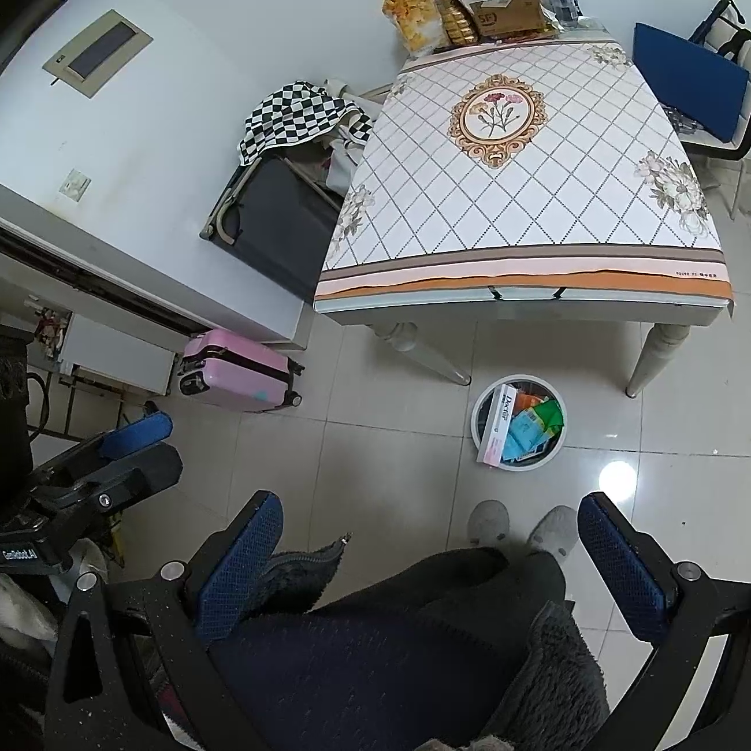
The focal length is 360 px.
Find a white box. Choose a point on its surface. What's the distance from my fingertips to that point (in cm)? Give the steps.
Where the fingertips would meet: at (432, 491), depth ≈ 12.9 cm
White box: at (494, 434), depth ≈ 85.8 cm
Ahead = object depth - fingertip depth = 85.8 - 12.9 = 72.9 cm
Right of the fingertips ≈ 15.9 cm
Down from the fingertips ≈ 6.4 cm
Total distance = sqrt(ahead^2 + right^2 + down^2) = sqrt(72.9^2 + 15.9^2 + 6.4^2) = 74.9 cm
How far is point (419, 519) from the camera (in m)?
1.172
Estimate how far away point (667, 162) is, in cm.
40.3
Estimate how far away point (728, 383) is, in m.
0.866
